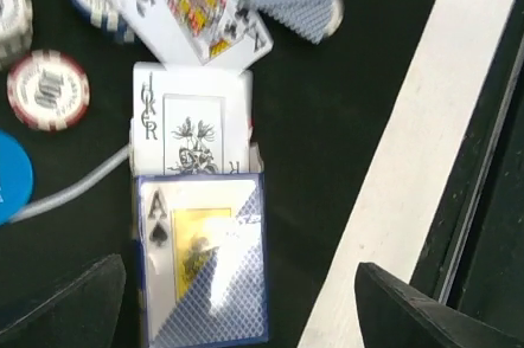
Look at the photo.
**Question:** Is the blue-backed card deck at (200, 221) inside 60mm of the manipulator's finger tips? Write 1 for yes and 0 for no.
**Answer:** 0

